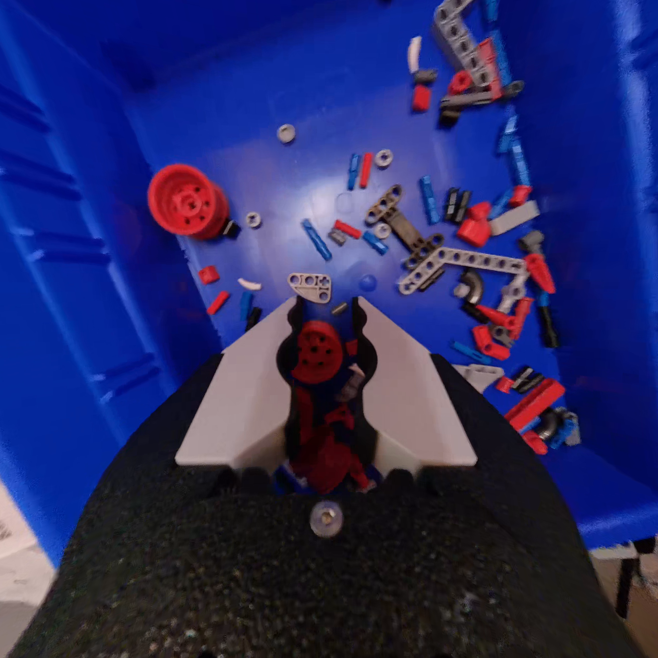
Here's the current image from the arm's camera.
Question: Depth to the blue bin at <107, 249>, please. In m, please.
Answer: Approx. 0.105 m.

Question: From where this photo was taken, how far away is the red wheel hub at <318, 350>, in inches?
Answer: Approx. 5.9 in.

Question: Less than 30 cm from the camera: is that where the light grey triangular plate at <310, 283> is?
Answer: Yes.

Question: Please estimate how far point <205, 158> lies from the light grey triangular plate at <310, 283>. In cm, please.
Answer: Approx. 8.4 cm.

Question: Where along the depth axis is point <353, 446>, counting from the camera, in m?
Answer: Approx. 0.172 m.

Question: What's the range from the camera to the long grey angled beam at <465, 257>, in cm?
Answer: Approx. 14.4 cm.

